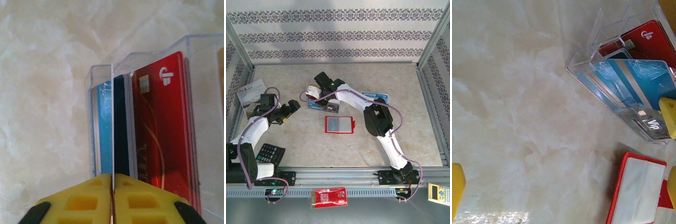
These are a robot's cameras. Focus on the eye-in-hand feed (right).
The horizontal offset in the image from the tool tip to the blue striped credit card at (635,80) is 66 millimeters right.
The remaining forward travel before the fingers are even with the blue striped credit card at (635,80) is 113 millimeters.
